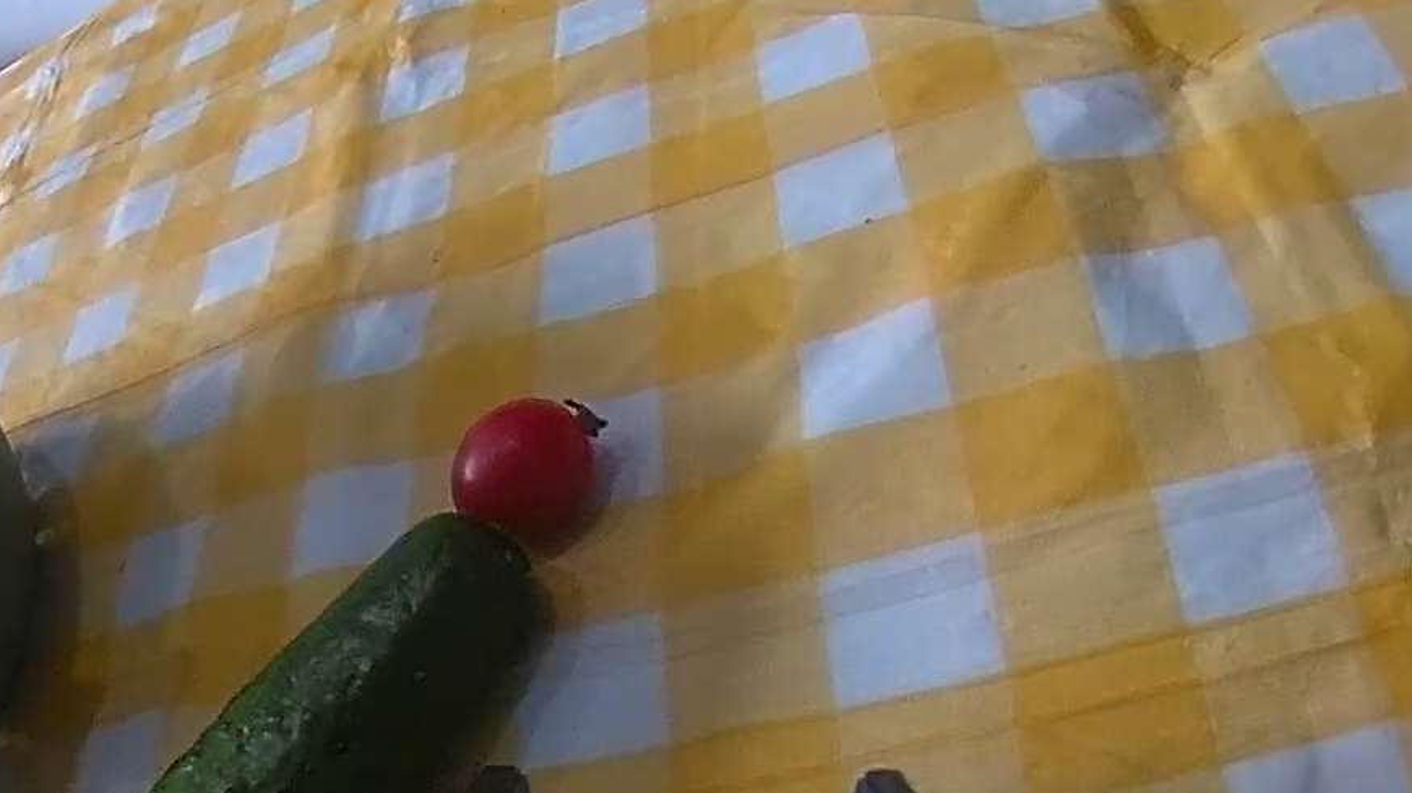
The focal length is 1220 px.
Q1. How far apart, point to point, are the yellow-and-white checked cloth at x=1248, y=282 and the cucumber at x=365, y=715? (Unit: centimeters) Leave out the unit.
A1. 18.6

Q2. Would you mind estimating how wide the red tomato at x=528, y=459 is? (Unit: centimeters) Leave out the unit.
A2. 2.8

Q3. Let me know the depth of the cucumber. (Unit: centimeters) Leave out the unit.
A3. 20.0

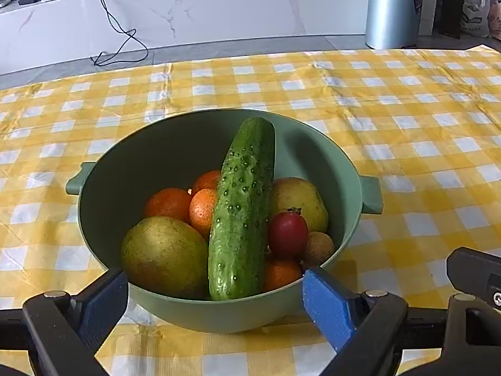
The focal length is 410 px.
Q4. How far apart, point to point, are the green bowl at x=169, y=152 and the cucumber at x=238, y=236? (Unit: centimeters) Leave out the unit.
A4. 13.5

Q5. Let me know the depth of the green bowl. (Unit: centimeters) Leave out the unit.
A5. 35.1

